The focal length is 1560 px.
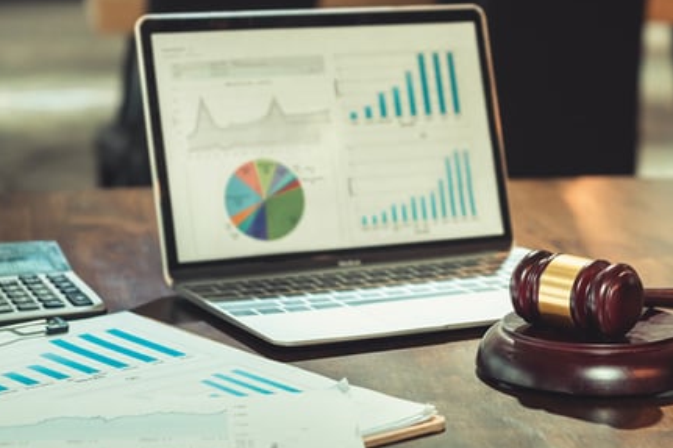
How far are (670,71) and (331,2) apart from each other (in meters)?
4.74

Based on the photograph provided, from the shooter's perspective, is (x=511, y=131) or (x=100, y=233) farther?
(x=511, y=131)

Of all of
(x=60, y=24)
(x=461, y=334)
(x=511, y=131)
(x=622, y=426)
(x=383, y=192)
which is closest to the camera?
(x=622, y=426)

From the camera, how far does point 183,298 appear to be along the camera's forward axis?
3.65 ft

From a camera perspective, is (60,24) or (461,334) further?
(60,24)

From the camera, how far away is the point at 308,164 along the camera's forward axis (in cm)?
119

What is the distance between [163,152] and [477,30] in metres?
0.29

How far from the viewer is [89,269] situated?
1190 mm

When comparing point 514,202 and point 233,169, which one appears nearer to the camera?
point 233,169

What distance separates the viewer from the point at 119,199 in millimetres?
1474

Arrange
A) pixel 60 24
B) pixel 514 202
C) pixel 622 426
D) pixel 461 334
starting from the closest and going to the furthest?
pixel 622 426 < pixel 461 334 < pixel 514 202 < pixel 60 24

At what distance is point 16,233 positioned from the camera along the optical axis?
132cm

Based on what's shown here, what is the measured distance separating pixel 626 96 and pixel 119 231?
1.93m

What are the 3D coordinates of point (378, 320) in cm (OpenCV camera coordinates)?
(3, 6, 103)

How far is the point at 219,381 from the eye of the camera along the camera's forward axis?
89 centimetres

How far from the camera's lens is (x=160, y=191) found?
115cm

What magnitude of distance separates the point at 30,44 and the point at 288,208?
26.3 feet

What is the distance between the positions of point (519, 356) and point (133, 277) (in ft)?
1.25

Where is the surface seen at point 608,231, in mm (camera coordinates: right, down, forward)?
(231, 7, 1327)

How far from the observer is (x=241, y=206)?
3.84 feet

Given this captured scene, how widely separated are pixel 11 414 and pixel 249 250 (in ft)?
1.22

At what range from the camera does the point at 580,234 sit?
1.32 metres

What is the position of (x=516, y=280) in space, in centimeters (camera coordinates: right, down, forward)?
(10, 3, 91)
